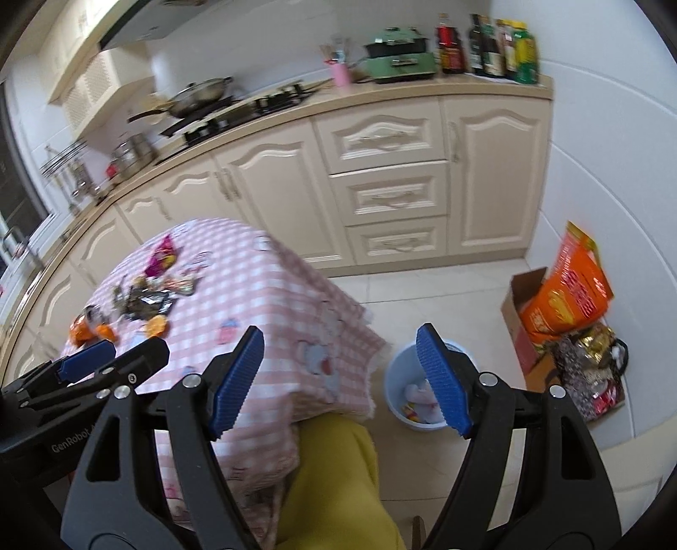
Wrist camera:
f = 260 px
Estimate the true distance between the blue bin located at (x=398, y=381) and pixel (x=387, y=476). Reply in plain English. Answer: Around 32.4 cm, point to point.
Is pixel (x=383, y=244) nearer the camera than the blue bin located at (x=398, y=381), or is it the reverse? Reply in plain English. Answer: The blue bin located at (x=398, y=381) is nearer.
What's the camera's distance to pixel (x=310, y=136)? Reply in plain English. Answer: Close to 76.3 cm.
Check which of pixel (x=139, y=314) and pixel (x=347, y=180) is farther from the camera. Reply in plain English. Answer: I'd go with pixel (x=347, y=180).
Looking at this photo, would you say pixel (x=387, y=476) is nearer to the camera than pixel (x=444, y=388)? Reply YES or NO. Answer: NO
